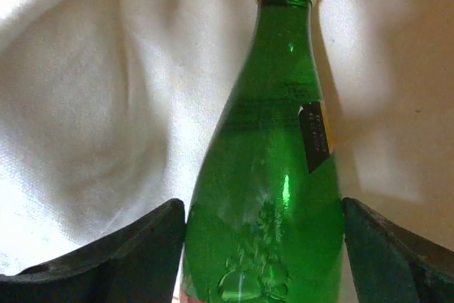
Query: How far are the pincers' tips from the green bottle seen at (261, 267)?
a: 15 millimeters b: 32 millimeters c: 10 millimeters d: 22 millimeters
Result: b
